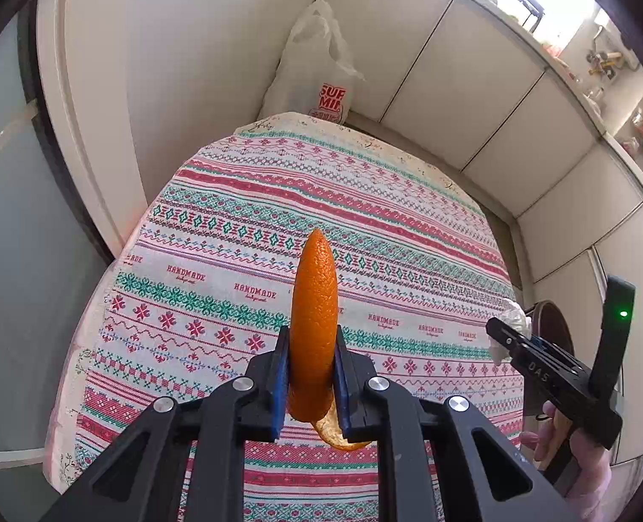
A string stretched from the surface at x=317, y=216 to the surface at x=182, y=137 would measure thirty-six centimetres.
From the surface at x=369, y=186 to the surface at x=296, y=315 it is thirty-four centimetres.
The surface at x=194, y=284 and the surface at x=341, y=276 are sixteen centimetres apart.
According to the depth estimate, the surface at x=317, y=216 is thirty-three centimetres from the camera.
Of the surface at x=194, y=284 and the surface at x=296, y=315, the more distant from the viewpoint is the surface at x=194, y=284.
